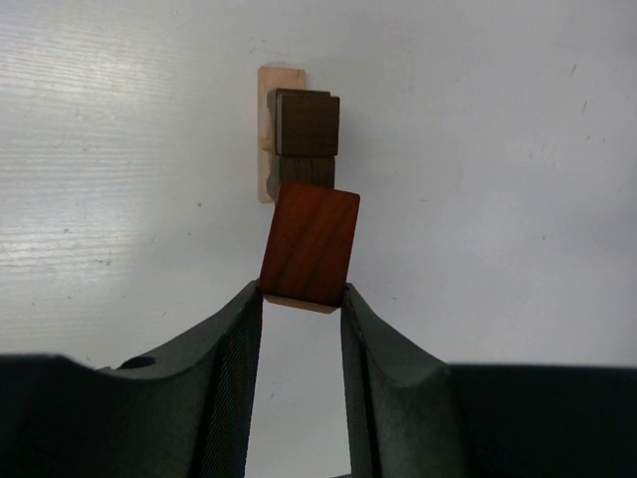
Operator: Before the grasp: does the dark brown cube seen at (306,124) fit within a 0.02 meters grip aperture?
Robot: no
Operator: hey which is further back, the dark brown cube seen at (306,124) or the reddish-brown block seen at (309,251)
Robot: the dark brown cube
